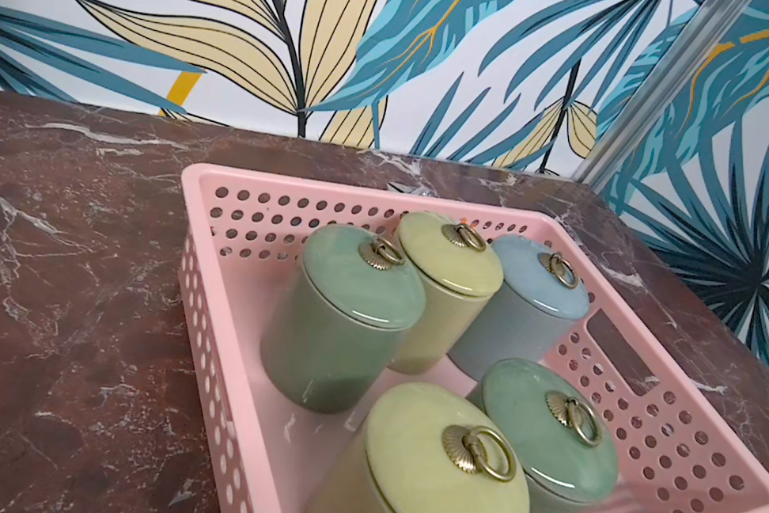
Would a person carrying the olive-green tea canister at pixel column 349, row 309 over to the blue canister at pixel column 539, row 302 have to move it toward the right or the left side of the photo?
Right.
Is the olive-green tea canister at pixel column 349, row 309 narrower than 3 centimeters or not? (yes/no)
No.
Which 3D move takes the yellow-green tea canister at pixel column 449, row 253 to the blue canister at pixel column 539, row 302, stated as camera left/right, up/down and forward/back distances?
Right by 6.8 centimeters / down by 3.1 centimeters / forward by 1.9 centimeters.
